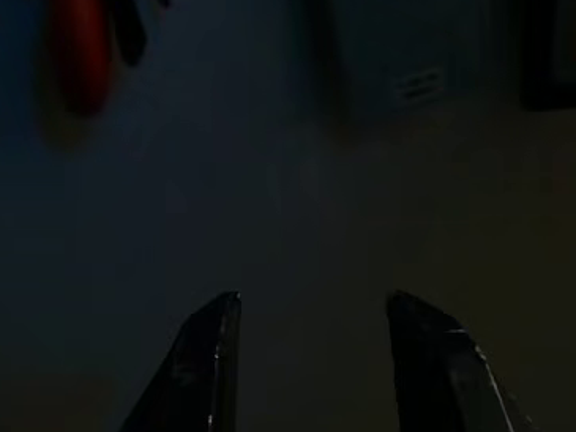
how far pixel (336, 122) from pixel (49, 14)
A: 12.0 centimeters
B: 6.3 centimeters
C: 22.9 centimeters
A
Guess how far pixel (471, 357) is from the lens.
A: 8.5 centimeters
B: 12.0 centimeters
A
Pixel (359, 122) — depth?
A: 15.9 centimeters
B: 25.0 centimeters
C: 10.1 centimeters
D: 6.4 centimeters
B
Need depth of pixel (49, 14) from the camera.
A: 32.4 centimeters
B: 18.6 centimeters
B
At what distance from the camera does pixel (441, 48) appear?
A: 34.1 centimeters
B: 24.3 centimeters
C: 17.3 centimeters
B
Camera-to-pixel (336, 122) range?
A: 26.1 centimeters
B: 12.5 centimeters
A
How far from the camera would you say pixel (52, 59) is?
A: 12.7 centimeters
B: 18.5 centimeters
B
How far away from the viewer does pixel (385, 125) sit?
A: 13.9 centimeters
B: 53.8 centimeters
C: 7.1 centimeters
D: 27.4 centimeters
D
